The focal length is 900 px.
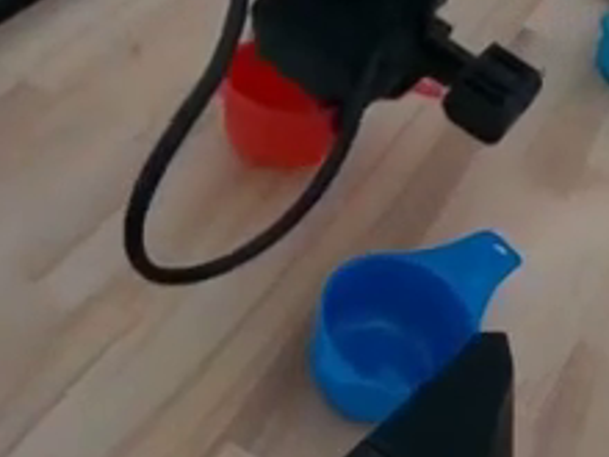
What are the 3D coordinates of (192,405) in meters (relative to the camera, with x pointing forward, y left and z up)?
(0.447, 0.050, -0.084)

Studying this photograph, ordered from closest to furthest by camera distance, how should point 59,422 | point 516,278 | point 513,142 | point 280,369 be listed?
1. point 59,422
2. point 280,369
3. point 516,278
4. point 513,142

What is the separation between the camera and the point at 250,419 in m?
0.448

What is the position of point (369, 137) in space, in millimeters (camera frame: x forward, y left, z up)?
(584, -43, 59)

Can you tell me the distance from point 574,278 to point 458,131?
0.131m

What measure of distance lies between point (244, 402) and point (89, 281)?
10.0 centimetres

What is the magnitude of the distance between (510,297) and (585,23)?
311mm

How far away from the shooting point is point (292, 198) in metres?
0.539

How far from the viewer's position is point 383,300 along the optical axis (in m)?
0.473

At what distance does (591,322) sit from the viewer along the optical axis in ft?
1.720

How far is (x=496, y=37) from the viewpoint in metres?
0.681

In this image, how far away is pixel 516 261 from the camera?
1.613 ft

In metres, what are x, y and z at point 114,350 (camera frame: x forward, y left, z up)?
(0.458, 0.087, -0.058)

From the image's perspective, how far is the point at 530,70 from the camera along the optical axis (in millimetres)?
438

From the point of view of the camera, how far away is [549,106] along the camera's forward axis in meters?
0.643

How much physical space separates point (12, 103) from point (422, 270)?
24.8cm

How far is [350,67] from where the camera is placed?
0.426 metres

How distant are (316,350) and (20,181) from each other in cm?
18.4

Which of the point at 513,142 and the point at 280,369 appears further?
the point at 513,142

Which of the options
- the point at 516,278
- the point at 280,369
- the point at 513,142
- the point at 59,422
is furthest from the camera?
the point at 513,142

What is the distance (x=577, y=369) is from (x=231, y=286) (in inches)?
7.90

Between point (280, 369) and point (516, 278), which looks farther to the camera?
point (516, 278)
